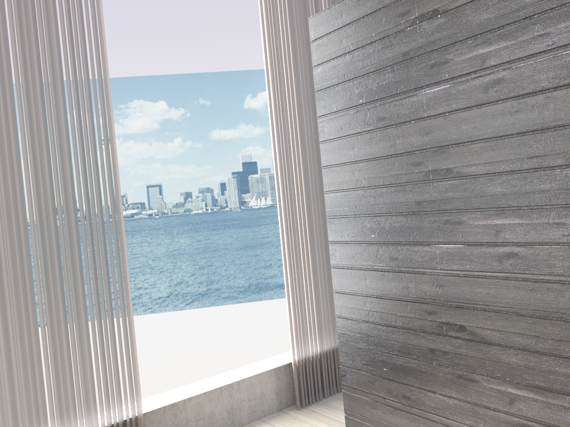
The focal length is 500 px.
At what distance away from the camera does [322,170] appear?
2.51 meters

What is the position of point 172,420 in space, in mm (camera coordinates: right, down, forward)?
(-573, 1058, 2548)

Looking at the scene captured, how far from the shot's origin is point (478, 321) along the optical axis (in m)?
1.90

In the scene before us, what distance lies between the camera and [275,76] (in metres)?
2.94

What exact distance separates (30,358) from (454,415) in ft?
5.82

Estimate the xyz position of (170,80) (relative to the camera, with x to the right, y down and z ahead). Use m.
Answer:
(-7.10, -8.29, 30.91)

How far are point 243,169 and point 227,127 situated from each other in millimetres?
2826

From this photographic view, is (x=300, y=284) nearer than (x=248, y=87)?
Yes

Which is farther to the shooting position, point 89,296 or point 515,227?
point 89,296

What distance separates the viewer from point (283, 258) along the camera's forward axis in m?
2.95

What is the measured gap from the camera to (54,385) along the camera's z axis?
214cm

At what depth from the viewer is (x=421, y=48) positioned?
6.54 ft

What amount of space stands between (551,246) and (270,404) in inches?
74.1

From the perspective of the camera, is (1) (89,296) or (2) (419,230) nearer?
(2) (419,230)

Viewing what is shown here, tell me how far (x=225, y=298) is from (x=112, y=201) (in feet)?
97.9

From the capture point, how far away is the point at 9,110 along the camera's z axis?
81.7 inches

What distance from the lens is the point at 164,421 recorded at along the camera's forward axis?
2522 mm

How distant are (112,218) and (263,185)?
29502 mm

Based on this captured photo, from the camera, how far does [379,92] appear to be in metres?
2.18

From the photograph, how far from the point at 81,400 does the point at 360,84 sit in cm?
190

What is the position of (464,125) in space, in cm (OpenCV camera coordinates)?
(68, -33, 187)

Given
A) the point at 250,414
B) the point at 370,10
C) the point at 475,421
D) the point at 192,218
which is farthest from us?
the point at 192,218

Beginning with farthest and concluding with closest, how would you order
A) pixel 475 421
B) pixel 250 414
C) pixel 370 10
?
pixel 250 414, pixel 370 10, pixel 475 421
